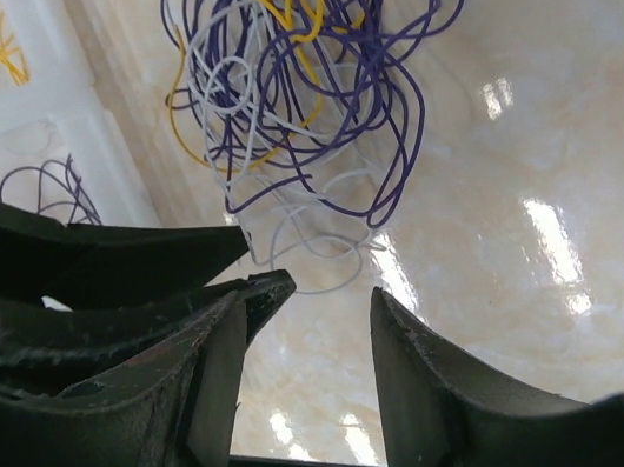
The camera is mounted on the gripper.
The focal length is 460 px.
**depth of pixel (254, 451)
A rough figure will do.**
It's about 15 in away.

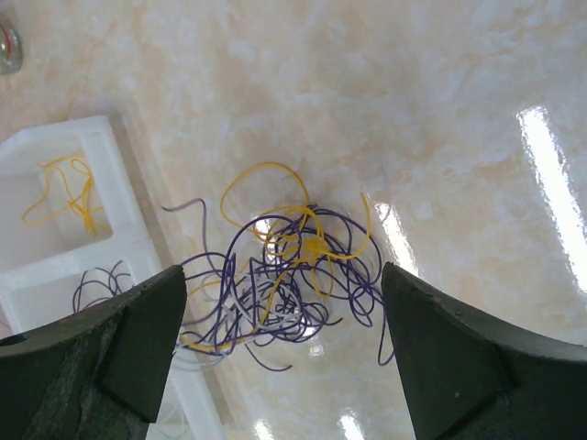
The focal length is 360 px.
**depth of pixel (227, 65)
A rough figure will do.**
It's about 12 in away.

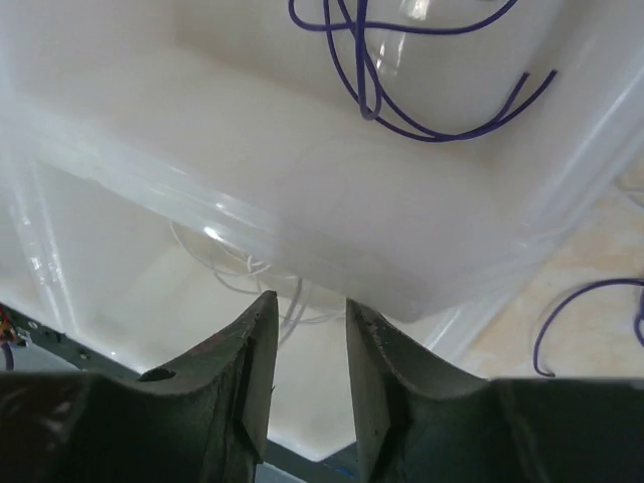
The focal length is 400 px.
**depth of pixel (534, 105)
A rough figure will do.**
It's about 5 in away.

